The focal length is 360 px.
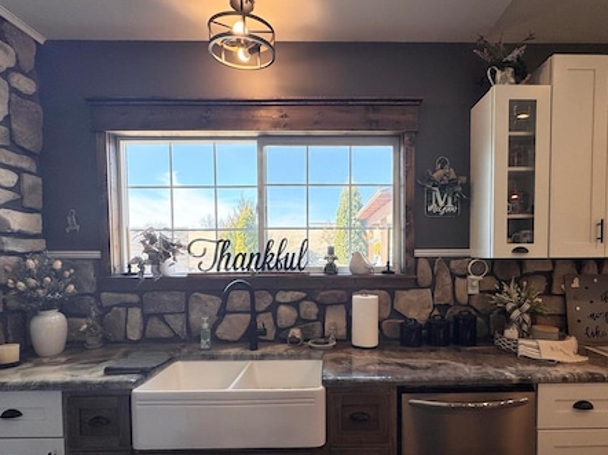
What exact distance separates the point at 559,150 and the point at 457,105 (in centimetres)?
66

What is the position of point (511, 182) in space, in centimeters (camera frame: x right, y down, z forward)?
(115, -24, 194)

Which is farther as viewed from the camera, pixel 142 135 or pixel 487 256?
pixel 142 135

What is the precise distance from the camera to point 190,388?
78.9 inches

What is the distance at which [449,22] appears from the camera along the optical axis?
6.80 feet

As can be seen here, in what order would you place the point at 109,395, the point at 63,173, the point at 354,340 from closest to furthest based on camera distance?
the point at 109,395, the point at 354,340, the point at 63,173

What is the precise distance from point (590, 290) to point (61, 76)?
3.49m

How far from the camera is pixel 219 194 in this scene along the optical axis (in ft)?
8.15

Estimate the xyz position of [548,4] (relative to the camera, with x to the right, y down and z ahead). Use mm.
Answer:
(1302, -1167, 1936)

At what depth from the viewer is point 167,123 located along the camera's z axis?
2.36 meters

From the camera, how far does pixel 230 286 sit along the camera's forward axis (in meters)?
2.09

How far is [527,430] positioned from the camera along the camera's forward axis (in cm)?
149

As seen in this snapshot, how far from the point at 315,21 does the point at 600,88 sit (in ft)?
5.10

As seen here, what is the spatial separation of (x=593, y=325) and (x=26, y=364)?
10.4 feet

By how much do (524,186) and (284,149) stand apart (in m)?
1.45

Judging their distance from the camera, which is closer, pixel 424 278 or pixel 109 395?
pixel 109 395

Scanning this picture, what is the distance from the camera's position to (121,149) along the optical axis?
2515mm

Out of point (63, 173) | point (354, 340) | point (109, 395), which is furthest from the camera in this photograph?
point (63, 173)

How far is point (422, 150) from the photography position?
7.39ft

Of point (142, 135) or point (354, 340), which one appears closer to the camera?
point (354, 340)

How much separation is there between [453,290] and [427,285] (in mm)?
169

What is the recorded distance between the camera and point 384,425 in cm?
155

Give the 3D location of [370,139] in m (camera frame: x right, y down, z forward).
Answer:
(0.44, -0.55, 2.37)
